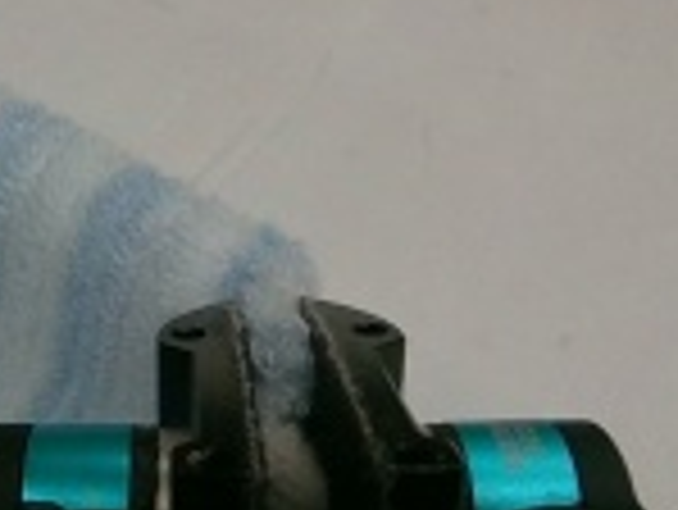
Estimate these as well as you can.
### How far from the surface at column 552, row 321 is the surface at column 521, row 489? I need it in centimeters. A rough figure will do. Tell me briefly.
About 9 centimetres.

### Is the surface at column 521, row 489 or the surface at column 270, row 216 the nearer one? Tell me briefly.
The surface at column 521, row 489 is nearer.

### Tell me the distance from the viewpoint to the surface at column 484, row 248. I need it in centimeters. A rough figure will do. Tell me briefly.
Around 18 centimetres.

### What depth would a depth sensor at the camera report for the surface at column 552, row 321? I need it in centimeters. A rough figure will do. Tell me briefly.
17 centimetres or so.

